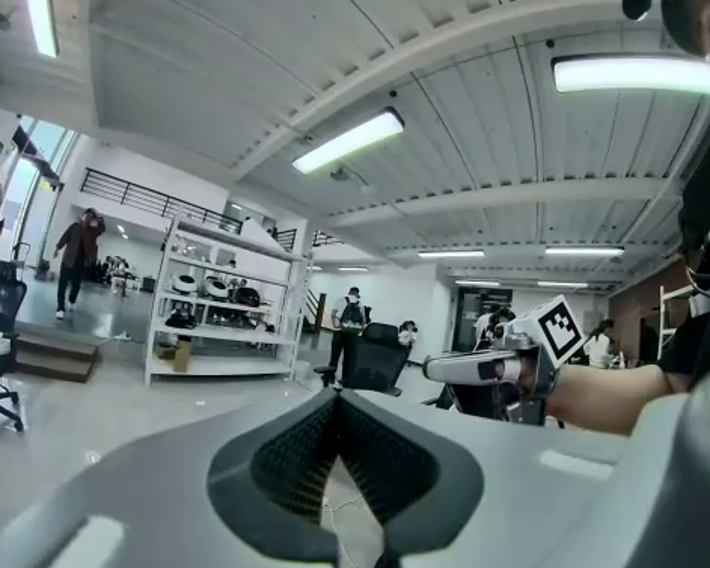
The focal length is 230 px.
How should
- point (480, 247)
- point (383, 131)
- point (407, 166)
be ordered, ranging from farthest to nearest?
point (480, 247)
point (407, 166)
point (383, 131)

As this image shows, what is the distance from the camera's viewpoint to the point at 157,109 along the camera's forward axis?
1.512 m

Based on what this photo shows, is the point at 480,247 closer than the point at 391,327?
No

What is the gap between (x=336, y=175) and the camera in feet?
7.138

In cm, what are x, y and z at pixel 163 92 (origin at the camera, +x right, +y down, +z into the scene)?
(-180.1, -185.4, 132.0)

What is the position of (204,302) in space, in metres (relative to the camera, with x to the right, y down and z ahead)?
(-1.715, 0.219, 2.275)

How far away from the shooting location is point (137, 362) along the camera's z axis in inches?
82.85

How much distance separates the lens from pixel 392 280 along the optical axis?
5.865 meters

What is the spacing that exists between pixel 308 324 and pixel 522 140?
18.393ft

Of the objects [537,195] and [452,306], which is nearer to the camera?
[537,195]

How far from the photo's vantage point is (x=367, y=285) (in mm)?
6259

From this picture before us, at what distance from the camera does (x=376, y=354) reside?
192.8 centimetres

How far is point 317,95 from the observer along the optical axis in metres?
1.541

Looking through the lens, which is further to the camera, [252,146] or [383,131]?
[252,146]

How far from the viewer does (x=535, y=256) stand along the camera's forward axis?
4.054 metres

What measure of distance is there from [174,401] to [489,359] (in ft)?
8.676

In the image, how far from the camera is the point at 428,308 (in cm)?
516.9

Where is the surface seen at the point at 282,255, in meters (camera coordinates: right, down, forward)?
(-1.108, -0.440, 3.353)

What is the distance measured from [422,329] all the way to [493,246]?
237.5cm

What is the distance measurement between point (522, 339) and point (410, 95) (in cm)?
197.9

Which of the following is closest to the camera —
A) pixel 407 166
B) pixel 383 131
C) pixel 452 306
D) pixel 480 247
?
pixel 383 131

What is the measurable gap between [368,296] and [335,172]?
4.327m

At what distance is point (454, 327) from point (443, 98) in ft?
17.038
